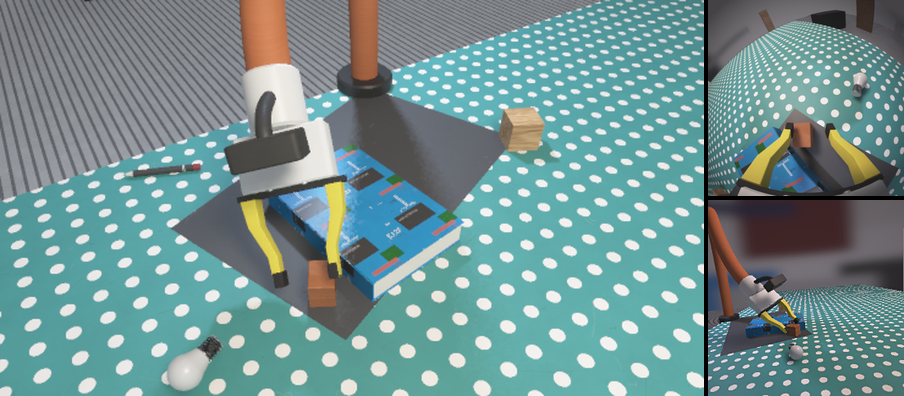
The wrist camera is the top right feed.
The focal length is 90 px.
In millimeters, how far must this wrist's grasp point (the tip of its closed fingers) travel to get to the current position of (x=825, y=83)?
103

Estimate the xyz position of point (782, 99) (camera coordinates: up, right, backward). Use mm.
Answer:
(-3, -50, -189)

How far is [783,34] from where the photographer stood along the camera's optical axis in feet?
1.31

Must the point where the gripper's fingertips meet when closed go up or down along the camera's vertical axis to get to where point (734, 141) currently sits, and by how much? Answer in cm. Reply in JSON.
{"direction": "down", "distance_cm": 7.3}

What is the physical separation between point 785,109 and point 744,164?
14.2 cm

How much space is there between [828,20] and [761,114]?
2224 millimetres

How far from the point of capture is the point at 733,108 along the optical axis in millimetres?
216

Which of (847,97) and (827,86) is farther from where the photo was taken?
(827,86)

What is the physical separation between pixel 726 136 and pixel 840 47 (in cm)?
44.1

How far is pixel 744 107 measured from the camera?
0.21 m

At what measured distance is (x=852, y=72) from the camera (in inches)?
7.19

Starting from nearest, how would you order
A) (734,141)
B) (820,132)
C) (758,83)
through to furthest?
(820,132), (734,141), (758,83)

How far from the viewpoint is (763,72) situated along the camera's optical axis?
0.841ft

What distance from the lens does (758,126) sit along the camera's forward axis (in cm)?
17.0

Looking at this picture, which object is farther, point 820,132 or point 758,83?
point 758,83

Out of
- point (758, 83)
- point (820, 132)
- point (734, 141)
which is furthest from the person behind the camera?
point (758, 83)

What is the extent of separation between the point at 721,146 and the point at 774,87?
10.18 inches

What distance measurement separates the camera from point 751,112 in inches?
7.56

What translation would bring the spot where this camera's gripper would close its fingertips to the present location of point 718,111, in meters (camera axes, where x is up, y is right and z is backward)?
(-0.012, -0.352, -0.117)

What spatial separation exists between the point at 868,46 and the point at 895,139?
10.99 inches

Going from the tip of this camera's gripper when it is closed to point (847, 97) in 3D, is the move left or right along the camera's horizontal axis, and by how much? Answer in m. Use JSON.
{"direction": "right", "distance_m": 0.072}

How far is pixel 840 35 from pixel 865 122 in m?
0.32

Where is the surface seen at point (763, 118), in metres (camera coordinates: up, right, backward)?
(-0.046, -0.092, -0.176)

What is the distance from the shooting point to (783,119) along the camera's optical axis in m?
0.17

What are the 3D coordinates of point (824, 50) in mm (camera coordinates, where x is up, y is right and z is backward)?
(144, 57, -241)

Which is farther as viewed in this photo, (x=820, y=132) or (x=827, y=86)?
(x=827, y=86)

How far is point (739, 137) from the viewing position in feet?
0.54
